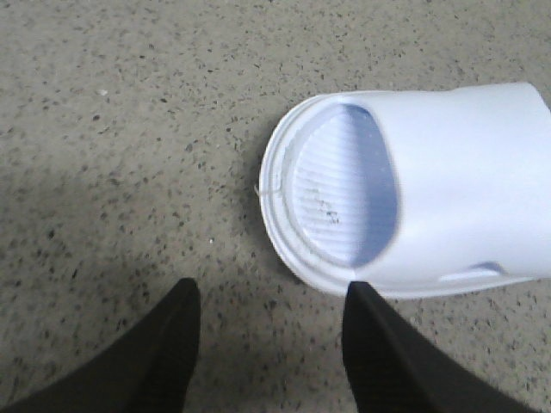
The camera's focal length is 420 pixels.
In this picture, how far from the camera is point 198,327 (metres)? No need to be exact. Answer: 0.11 metres
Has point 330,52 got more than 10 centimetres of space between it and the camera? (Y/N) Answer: Y
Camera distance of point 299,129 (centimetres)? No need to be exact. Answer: 18 centimetres
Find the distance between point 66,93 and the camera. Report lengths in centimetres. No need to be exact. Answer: 18 centimetres
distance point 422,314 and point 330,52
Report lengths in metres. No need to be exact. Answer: 0.14 metres
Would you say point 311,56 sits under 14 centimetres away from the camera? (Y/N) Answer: N
